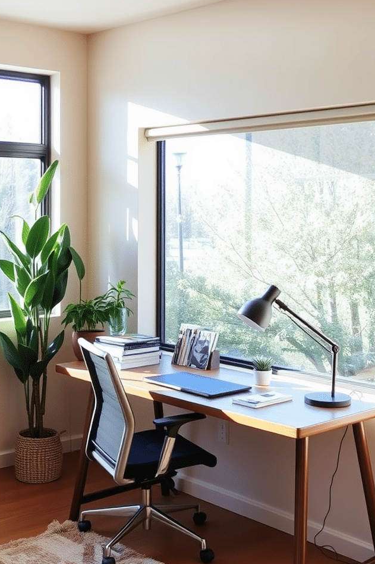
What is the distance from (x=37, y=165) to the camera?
4.86 metres

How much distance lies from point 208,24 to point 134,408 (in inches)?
85.6

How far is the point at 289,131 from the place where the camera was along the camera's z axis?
3874 mm

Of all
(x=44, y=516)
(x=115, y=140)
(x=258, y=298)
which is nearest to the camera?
(x=258, y=298)

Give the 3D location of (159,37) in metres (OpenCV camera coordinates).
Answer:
(-0.15, -1.35, 4.36)

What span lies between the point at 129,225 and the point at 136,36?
1078mm

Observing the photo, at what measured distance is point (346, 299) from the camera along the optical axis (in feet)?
12.0

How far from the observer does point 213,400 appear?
3.30m

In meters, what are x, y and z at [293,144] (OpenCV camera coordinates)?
(0.51, -0.67, 3.86)

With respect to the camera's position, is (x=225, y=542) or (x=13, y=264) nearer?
(x=225, y=542)

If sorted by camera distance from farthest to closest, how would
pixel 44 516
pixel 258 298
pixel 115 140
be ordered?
pixel 115 140 → pixel 44 516 → pixel 258 298

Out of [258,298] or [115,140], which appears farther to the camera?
[115,140]

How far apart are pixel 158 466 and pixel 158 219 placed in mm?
1767

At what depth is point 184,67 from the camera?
4.22 meters

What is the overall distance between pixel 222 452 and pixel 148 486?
2.31 feet

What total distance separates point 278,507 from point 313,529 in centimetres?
22

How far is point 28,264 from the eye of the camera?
4.47 meters

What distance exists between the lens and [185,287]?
4.54 meters

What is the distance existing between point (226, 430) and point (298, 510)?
1181 mm

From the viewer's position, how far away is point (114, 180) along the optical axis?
4.73 metres

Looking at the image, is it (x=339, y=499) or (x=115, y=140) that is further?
(x=115, y=140)

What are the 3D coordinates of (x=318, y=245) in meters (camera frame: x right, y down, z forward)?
(0.62, -0.17, 3.78)

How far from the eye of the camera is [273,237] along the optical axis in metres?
3.99
